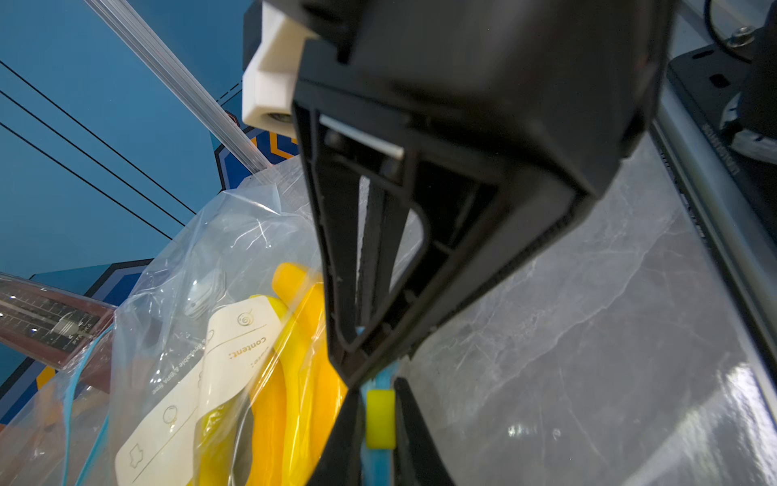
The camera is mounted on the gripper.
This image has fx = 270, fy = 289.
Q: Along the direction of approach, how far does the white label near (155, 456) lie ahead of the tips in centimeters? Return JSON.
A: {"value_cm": 2.2}
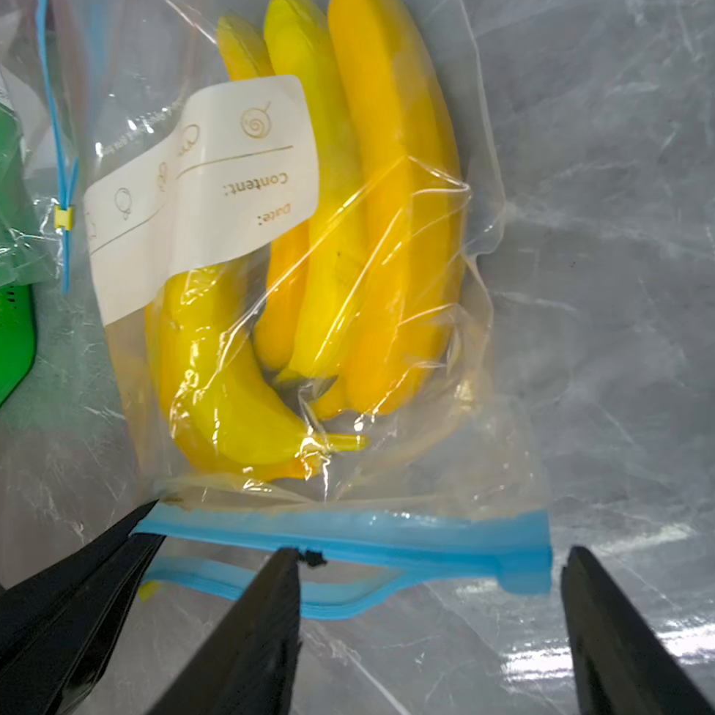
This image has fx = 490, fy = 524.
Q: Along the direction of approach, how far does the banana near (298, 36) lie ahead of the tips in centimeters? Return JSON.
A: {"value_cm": 15.2}
